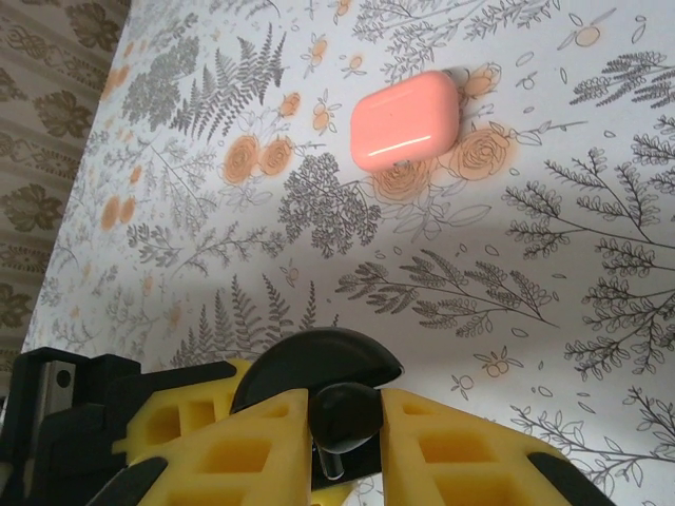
the small salmon-pink case width across: 57 millimetres
the black earbud camera range: 82 millimetres
depth to the small salmon-pink case: 202 millimetres
